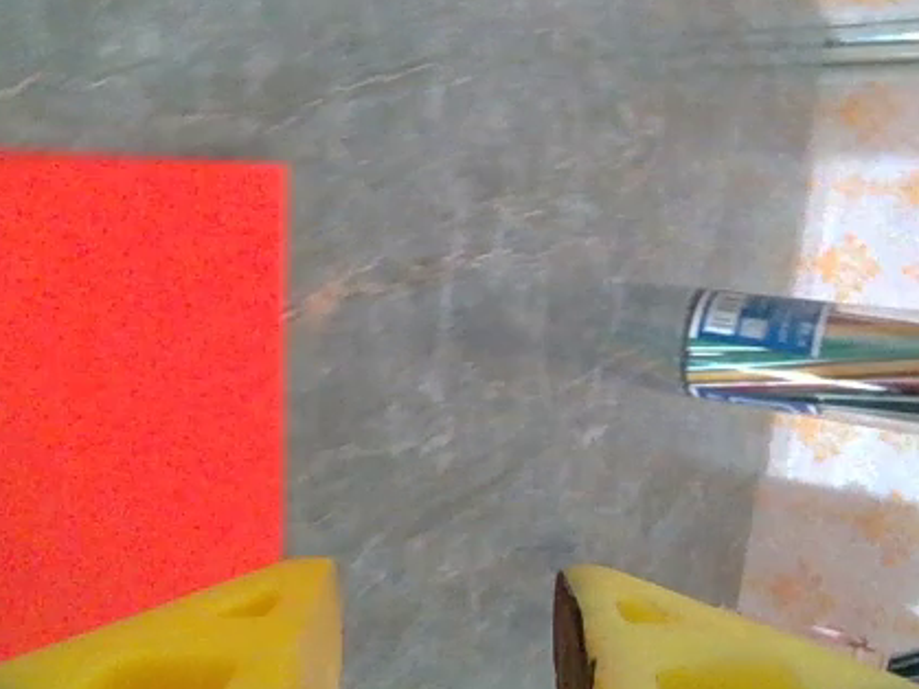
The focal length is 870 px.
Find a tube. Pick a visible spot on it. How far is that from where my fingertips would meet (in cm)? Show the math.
Where the fingertips would meet: pixel (454, 613), depth ≈ 9.4 cm
Tube: pixel (895, 371), depth ≈ 44.6 cm
Ahead = object depth − fingertip depth = 44.6 − 9.4 = 35.2 cm
Right of the fingertips ≈ 23.4 cm
Down from the fingertips ≈ 0.6 cm
Distance = √(ahead² + right² + down²) = √(35.2² + 23.4² + 0.6²) = 42.3 cm
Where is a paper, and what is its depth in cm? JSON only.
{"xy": [62, 426], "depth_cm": 16.9}
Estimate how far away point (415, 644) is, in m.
0.300
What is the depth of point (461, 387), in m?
0.307
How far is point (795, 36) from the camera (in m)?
0.648
